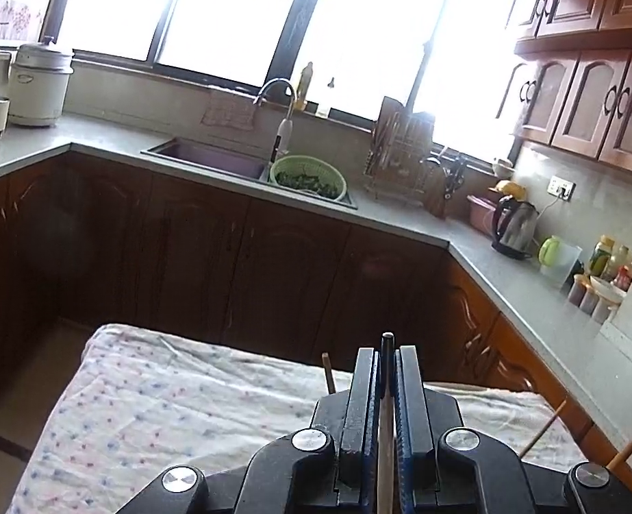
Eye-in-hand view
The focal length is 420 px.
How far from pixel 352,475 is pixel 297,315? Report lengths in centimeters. 148.6 centimetres
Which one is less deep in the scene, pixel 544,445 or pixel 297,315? Pixel 544,445
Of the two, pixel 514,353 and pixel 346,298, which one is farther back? Pixel 346,298
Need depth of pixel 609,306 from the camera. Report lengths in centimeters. 102.3 centimetres
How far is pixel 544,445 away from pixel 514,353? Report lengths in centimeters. 40.1 centimetres
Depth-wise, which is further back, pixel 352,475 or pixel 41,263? Pixel 41,263
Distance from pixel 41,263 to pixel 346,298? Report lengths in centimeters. 113.8 centimetres
